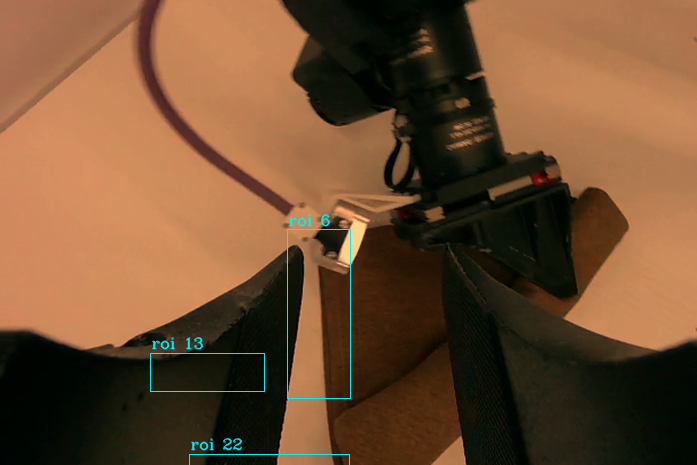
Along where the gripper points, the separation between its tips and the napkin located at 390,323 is 6 centimetres.
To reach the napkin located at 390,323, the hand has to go right.
